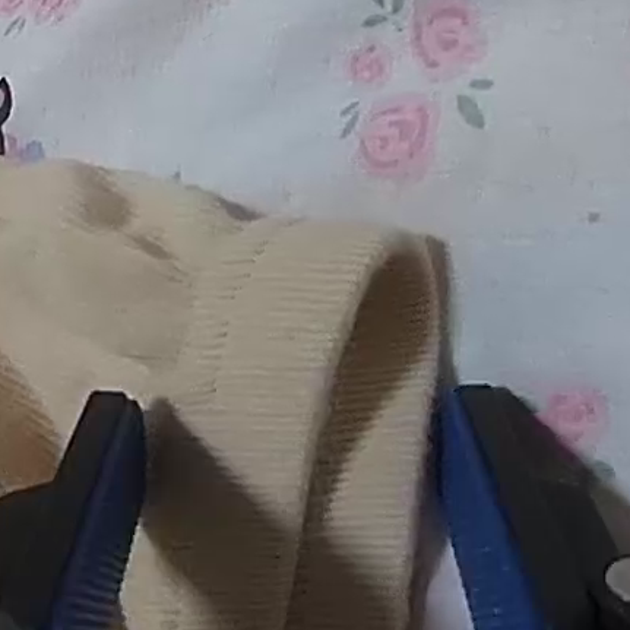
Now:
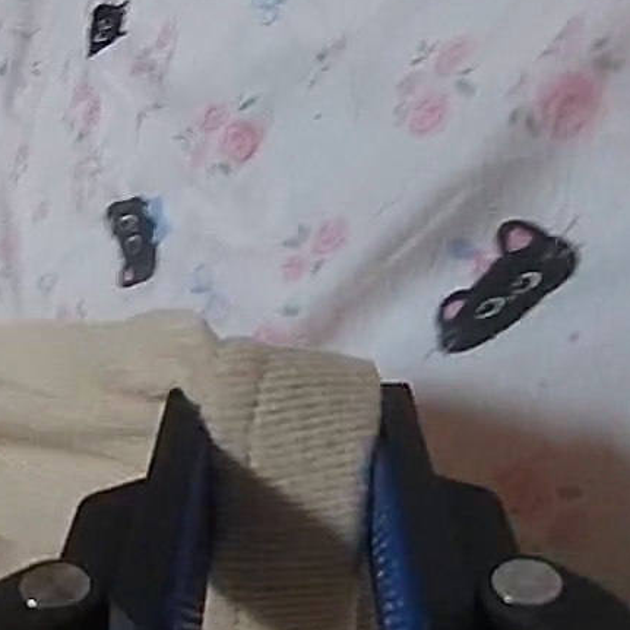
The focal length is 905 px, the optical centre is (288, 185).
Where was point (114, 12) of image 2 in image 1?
out of view
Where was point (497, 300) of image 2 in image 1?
out of view
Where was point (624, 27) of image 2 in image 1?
out of view
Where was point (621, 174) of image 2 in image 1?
out of view
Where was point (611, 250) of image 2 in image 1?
out of view
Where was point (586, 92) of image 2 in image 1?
out of view
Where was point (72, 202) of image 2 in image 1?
out of view
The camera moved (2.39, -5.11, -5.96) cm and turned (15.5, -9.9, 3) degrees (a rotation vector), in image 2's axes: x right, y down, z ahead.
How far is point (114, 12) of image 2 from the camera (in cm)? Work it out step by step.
In image 1: out of view, so can't triangulate
Depth ≈ 38.8 cm
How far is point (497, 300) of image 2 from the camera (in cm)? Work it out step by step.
In image 1: out of view, so can't triangulate
Depth ≈ 17.5 cm
